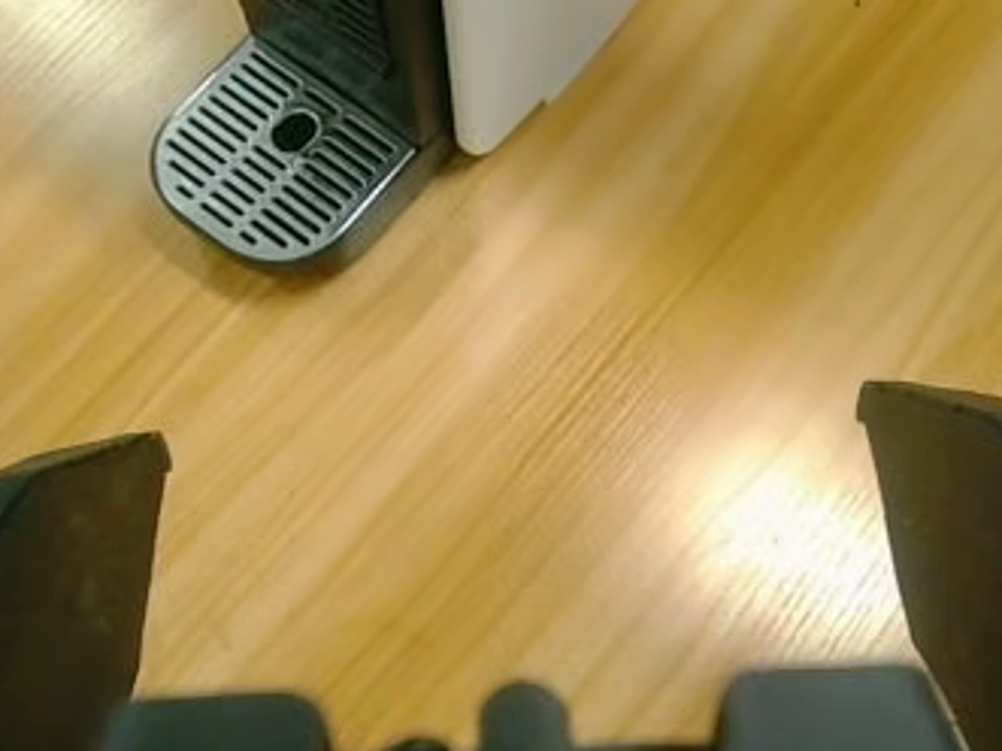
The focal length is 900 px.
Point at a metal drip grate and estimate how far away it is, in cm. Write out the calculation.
Position in the image: (267, 162)
Endpoints: (185, 106), (355, 221)
Apparent size = sqrt((355 - 185)**2 + (221 - 106)**2) = 205 px
Actual size ~ 8.1 cm
Depth = focal length * actual size / apparent size = 900 * 8.1 / 205 = 35.6 cm
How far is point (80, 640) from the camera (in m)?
0.10
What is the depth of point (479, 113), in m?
0.33
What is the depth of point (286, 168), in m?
0.33
